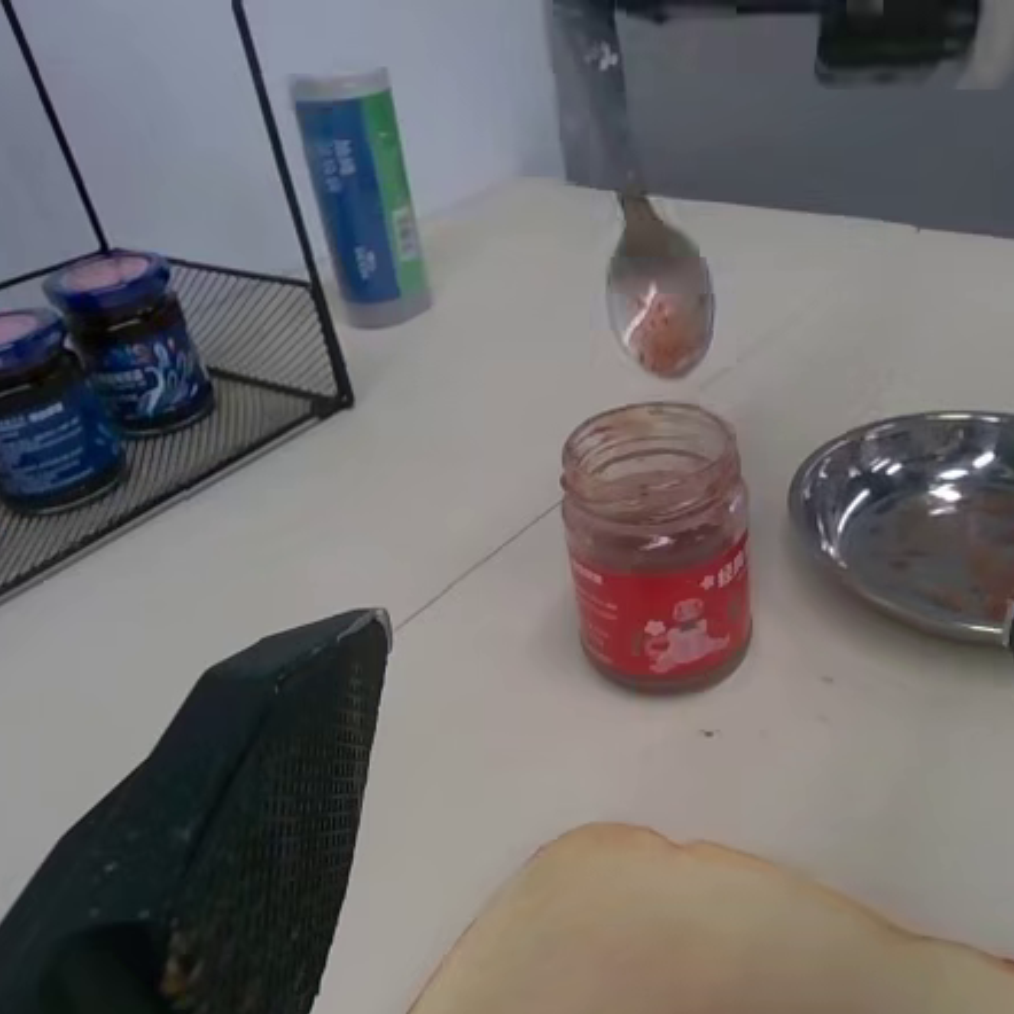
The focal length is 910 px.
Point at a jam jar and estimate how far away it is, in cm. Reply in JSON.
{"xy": [654, 487], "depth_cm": 25.4}
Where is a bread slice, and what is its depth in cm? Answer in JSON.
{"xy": [638, 969], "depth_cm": 21.0}
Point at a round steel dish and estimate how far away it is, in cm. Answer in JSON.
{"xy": [955, 517], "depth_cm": 34.7}
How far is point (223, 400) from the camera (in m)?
0.51
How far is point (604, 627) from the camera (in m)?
0.28
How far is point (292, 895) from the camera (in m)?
0.07
